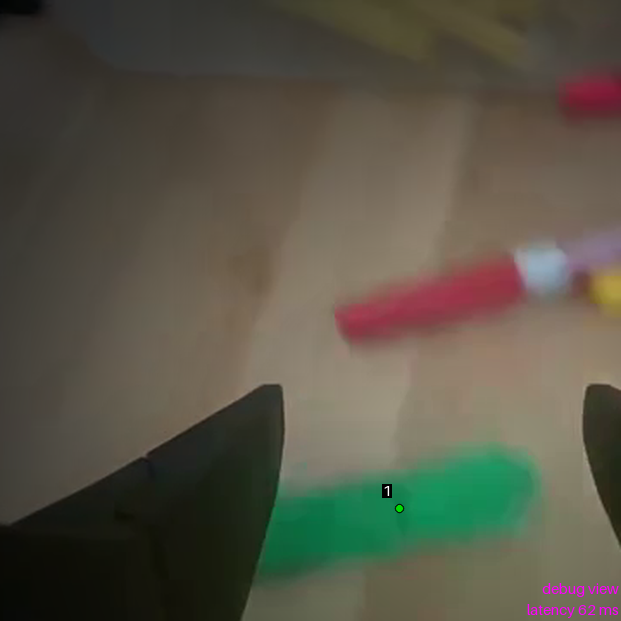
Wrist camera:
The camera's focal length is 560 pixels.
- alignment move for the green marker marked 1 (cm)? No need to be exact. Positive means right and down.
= [-1, +2]
